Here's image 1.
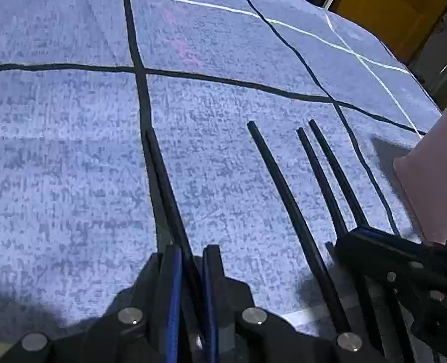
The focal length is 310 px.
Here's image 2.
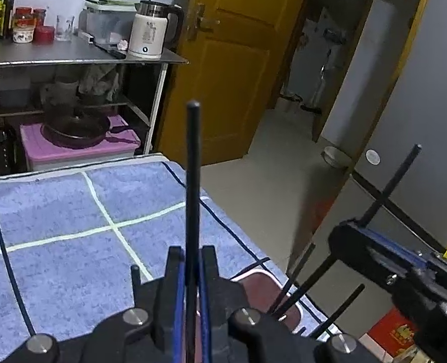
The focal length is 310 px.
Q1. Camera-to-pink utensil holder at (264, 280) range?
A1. 11 inches

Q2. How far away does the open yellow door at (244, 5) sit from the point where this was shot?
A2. 56 inches

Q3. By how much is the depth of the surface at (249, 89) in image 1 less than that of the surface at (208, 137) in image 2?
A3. 66 inches

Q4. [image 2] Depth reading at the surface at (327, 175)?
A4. 100 inches

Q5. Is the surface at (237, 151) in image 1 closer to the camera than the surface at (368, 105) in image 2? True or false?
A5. True

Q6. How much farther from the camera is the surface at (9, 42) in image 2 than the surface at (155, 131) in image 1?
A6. 33 inches

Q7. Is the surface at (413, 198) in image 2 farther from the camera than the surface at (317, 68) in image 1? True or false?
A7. True

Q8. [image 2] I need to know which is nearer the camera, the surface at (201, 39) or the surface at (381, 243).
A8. The surface at (381, 243)

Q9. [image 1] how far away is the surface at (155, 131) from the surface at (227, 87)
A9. 3 inches

